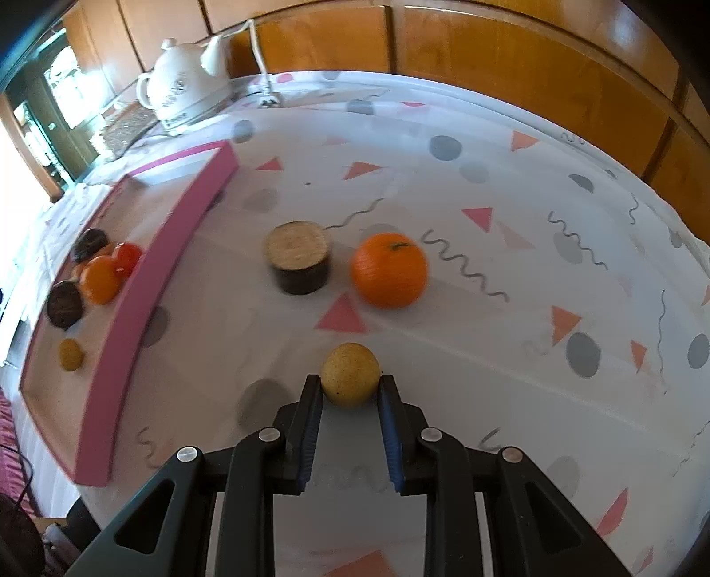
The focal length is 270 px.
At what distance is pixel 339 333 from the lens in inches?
5.59

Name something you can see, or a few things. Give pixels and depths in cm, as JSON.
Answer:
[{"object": "tablecloth", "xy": [510, 275], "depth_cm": 15.0}, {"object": "dark cut cylinder", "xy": [297, 258], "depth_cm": 13.7}, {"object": "pink-rimmed tray", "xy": [147, 284], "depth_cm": 14.4}]

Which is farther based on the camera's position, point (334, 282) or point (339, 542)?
point (334, 282)

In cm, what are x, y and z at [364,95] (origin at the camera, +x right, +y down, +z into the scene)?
(2.1, -27.6, 27.1)

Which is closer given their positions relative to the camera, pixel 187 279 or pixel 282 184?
pixel 187 279

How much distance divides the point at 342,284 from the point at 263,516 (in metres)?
0.126

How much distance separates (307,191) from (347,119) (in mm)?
107

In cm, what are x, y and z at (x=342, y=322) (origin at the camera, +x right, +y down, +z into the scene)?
(-0.3, 0.7, 14.5)

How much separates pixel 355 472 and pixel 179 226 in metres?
0.195

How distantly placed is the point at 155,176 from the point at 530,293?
0.387 meters

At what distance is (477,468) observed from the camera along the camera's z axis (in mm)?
64

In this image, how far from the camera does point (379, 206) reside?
0.606ft

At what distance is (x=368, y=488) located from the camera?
0.105m

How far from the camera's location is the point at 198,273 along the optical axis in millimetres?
169

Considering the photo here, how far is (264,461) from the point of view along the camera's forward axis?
0.219 ft

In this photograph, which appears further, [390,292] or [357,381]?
[390,292]

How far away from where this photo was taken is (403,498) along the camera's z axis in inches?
3.99

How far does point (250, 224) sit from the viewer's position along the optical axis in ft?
0.610
